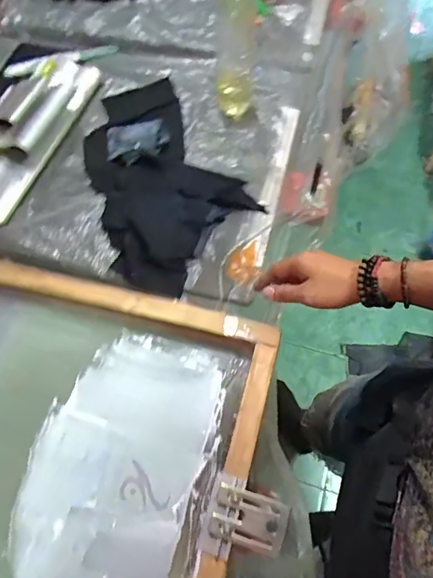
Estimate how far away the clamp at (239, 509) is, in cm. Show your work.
Edge pixels: (206, 511), (285, 536)
Real size ≈ 8.9 cm
Size in the image = √((285 - 206)² + (536 - 511)²) = 83 px
Focal length ≈ 460 px
Distance from the camera = focal length × real size / size in the image = 460 × 8.9 / 83 = 49.3 cm
